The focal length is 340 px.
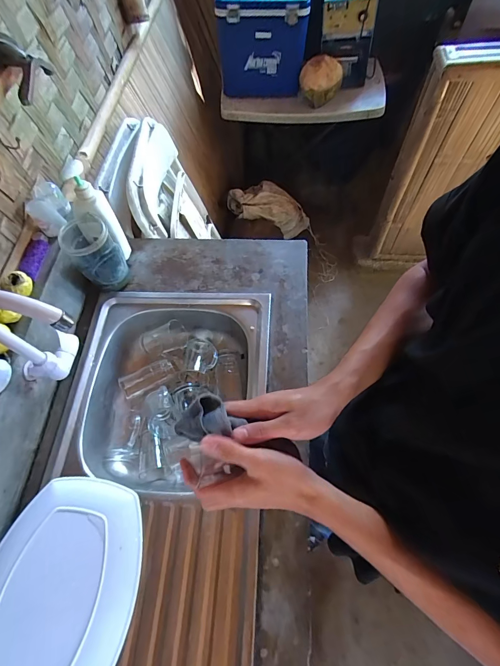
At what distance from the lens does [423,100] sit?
1120mm

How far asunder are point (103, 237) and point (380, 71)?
1633 millimetres

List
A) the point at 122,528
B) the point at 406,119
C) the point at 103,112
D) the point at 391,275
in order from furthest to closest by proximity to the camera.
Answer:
the point at 406,119 → the point at 391,275 → the point at 103,112 → the point at 122,528

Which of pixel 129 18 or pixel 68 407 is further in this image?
pixel 129 18

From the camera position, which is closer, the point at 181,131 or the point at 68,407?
the point at 68,407

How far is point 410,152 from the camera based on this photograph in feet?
4.150

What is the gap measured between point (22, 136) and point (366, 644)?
1799 mm

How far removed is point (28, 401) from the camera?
0.633m

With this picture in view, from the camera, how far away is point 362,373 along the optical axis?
1.328 ft

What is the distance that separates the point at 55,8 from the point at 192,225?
24.02 inches

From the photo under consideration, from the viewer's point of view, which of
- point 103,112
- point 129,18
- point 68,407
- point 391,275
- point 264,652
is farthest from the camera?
point 391,275

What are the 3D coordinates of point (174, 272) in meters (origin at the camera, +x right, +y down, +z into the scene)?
(-0.180, -0.146, 0.815)

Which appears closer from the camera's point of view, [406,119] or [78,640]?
[78,640]

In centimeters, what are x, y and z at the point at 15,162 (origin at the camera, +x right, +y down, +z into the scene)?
(-49.7, -36.1, 71.7)

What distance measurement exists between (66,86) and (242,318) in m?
0.762

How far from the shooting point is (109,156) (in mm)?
943

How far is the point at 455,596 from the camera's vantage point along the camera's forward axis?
0.299 metres

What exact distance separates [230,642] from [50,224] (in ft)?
2.715

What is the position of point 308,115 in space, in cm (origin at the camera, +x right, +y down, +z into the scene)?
(26.0, -96.7, 150.6)

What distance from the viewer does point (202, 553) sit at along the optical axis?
1.846 ft

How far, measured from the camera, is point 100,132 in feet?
3.214

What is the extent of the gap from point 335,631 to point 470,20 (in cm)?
272.3

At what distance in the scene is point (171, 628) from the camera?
52.5cm
